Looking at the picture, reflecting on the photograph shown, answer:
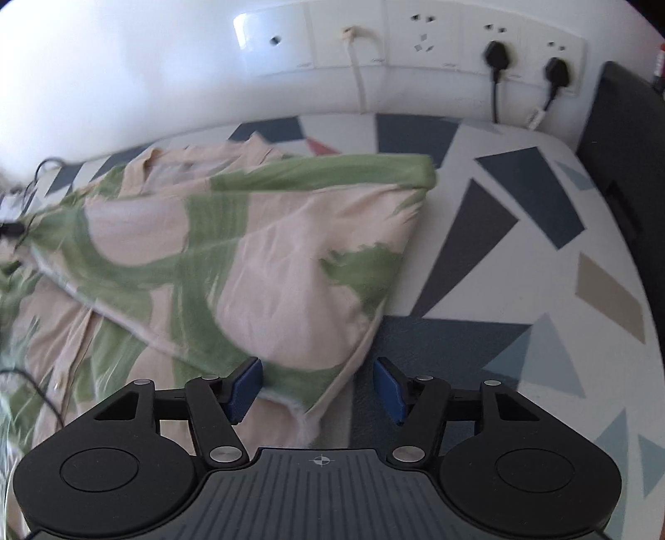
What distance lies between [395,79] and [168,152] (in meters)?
0.33

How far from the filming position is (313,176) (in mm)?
263

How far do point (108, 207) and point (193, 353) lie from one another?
21.8cm

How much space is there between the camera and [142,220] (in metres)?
0.24

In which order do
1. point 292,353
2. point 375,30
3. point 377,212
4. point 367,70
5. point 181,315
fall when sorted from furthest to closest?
point 367,70, point 375,30, point 377,212, point 181,315, point 292,353

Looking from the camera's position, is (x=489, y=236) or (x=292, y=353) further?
(x=489, y=236)

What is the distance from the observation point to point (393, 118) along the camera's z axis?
34.4cm

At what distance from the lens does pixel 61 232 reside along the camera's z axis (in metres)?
0.27

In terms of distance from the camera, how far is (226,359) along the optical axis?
16.0 centimetres

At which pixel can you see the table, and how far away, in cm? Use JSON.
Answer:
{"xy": [520, 291], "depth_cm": 19.5}

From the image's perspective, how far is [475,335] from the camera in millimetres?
184

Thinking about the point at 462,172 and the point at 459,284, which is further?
the point at 462,172

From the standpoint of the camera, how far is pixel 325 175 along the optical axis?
26.0cm

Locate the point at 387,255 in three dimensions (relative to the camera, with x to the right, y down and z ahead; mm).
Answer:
(48, -23, 205)

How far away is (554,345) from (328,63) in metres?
0.39

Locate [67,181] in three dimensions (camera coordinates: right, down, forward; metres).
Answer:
(-0.487, -0.210, 0.435)

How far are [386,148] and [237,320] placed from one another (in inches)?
9.63

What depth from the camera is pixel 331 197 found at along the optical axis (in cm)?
22.9
